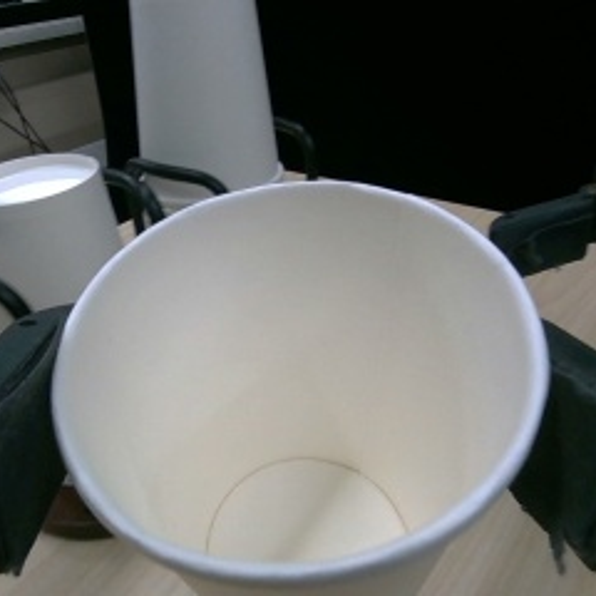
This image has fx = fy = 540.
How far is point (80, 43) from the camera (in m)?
1.63
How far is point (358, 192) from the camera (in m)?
0.09
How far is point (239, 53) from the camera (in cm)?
23.4
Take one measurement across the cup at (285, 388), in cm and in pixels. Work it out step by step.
Physical span ~ 6.2 cm
Edge pixels: (53, 388), (545, 388)
Apparent span = 545 - 53 = 492 px
